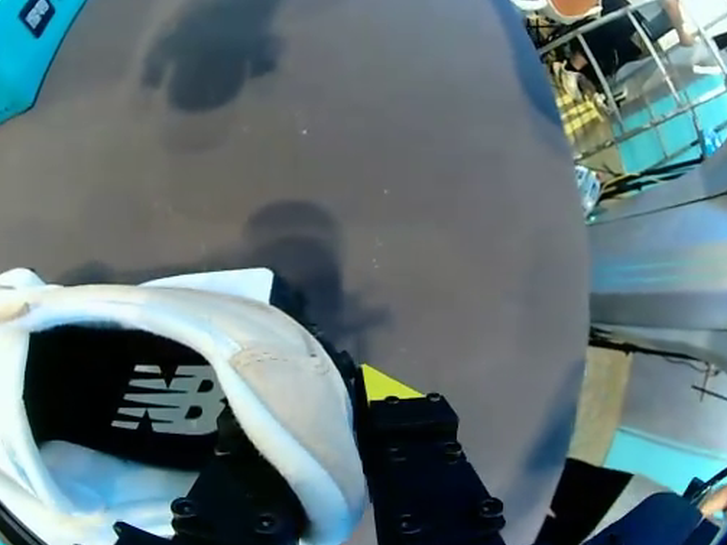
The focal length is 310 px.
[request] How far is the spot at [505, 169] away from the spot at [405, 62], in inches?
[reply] ~5.6 in
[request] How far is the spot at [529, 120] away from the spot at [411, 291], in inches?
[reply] ~9.4 in
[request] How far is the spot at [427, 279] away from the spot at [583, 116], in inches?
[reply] ~81.3 in
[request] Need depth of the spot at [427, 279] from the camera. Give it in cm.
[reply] ~23.8 cm
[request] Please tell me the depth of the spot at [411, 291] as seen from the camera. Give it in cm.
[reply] ~23.5 cm
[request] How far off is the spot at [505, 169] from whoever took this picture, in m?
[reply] ~0.262 m
